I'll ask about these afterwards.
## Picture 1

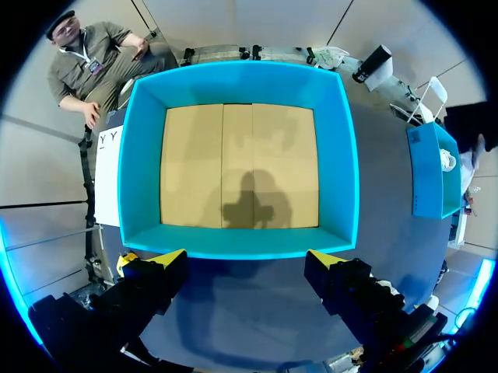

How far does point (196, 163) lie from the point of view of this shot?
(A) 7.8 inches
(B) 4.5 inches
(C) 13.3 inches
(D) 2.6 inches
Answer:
C
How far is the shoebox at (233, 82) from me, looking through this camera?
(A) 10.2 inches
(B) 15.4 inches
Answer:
A
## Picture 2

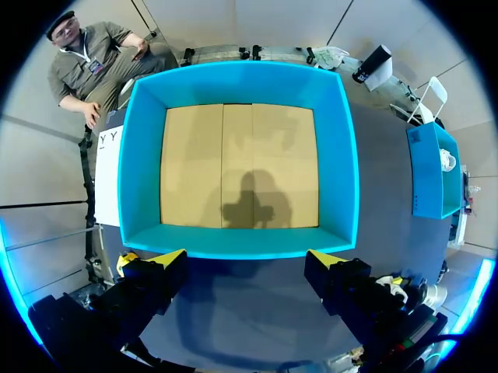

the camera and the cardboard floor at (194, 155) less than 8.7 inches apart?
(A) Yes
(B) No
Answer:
B
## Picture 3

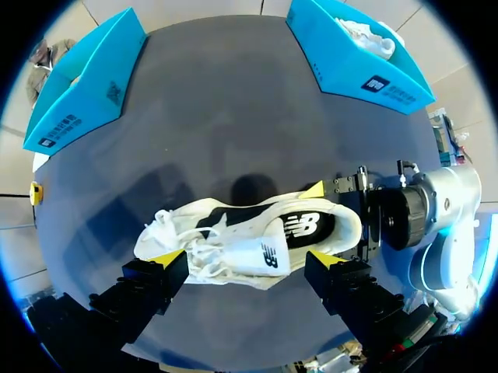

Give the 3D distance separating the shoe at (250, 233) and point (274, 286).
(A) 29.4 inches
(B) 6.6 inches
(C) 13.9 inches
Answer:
B
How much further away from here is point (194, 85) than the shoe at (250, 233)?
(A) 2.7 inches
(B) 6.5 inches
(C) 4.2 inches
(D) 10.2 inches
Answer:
C
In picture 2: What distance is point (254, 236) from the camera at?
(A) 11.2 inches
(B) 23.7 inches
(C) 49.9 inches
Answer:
A
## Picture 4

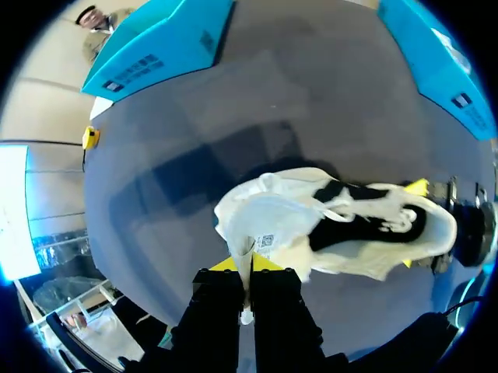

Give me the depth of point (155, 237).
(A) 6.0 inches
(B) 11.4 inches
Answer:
B
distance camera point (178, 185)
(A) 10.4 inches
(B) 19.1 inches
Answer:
A
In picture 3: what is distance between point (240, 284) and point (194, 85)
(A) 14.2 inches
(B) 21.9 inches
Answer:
A
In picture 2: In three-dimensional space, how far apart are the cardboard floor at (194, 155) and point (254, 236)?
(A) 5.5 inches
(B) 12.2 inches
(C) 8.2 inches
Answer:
C
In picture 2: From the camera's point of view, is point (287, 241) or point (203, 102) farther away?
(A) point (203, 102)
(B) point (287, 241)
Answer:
A
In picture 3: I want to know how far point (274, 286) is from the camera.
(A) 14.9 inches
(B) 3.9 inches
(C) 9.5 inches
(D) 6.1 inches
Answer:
C
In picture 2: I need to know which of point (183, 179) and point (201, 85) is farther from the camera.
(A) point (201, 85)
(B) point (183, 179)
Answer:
B
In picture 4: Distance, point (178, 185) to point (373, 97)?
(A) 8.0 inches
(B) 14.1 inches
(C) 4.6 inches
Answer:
B
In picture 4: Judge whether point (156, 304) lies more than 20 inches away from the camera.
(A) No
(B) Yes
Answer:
A
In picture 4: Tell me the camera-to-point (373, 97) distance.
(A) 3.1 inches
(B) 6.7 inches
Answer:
B
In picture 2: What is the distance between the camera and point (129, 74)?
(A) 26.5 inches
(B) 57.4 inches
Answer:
A
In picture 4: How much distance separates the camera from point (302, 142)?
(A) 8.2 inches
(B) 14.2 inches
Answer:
A
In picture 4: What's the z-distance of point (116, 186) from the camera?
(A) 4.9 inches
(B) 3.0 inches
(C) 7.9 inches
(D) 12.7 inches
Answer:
D
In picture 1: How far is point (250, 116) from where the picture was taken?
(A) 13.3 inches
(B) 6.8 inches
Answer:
A
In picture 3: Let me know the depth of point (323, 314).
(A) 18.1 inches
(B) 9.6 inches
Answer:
B
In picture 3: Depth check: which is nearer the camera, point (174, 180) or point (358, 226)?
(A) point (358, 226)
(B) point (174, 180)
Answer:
A
